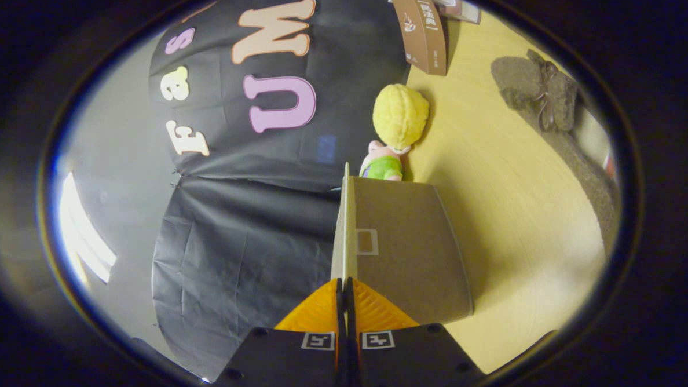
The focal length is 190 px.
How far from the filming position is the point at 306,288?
706 millimetres

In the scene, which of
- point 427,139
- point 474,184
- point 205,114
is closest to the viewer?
point 474,184

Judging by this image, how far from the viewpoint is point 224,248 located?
0.80 m

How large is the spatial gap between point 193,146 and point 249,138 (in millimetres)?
455

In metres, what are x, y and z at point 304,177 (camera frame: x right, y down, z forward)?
(-0.206, -0.098, 0.989)

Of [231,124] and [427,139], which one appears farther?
[231,124]

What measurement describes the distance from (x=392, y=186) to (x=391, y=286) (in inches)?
7.26

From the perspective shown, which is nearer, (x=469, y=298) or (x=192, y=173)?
(x=469, y=298)

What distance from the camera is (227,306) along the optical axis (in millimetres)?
622

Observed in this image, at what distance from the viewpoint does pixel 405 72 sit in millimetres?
526

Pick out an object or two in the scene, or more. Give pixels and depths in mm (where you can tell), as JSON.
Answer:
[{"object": "grey fuzzy shoe", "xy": [540, 94]}, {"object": "black cloth wall", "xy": [249, 251], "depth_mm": 795}, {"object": "yellow wooden table", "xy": [508, 233]}, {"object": "bright light strip", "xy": [83, 233]}, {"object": "brown carton", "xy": [425, 33]}]

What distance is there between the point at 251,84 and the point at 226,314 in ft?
3.90

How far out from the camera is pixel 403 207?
27.3cm

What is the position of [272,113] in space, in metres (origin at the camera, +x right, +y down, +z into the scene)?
(-0.306, -0.399, 0.715)

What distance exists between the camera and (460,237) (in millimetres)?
248

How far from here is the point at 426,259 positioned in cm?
21.0

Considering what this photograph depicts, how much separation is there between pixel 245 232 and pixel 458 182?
3.040 ft

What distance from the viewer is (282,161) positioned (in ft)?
3.04
